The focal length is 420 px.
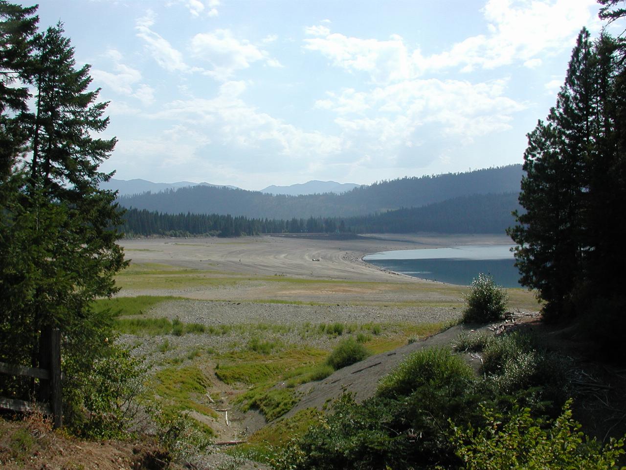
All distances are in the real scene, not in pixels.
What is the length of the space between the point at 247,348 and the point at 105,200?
39.1ft

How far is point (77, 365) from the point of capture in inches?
293

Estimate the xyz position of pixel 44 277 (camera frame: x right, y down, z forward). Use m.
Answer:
(-4.22, 0.67, 6.63)

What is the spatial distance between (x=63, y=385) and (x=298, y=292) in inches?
1770

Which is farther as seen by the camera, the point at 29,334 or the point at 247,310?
the point at 247,310

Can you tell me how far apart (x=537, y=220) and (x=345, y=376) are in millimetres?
9757

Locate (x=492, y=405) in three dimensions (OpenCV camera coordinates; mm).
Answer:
(2985, 2823, 6996)

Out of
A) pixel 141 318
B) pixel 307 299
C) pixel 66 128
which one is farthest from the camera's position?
pixel 307 299

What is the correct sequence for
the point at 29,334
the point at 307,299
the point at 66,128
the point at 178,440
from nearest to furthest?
the point at 29,334
the point at 178,440
the point at 66,128
the point at 307,299

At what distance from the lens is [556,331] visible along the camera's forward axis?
43.8ft

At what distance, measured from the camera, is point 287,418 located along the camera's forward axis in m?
13.3

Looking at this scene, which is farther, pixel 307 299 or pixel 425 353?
pixel 307 299

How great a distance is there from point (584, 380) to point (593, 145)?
889 cm

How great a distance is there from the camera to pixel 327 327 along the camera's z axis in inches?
1144

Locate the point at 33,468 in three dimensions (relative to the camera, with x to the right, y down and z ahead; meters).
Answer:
(-3.51, 2.93, 5.28)

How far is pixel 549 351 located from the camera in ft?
34.6

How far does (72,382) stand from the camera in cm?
723

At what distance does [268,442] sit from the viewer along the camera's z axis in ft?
39.0

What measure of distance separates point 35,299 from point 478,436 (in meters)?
6.64

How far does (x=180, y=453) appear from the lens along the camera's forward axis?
8.20 metres

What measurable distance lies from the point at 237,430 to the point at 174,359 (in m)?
8.17

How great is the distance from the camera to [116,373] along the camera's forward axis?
8461 millimetres

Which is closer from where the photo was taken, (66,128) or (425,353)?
(425,353)
